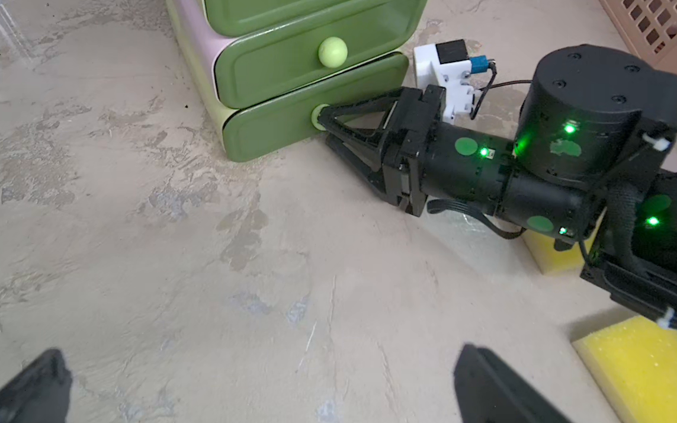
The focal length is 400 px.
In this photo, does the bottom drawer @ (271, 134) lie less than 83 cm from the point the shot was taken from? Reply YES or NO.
YES
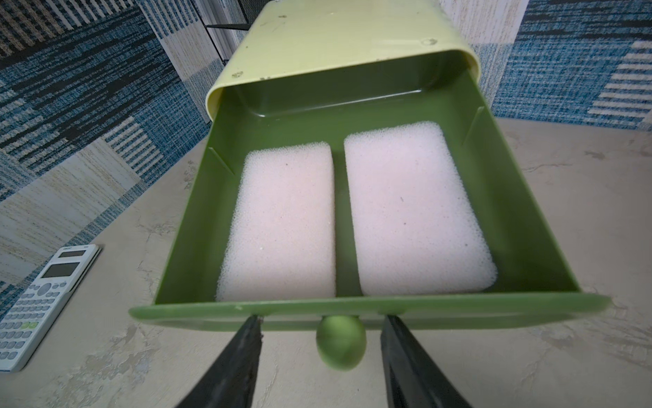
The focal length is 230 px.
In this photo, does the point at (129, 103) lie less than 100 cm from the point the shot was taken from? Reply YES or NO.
YES
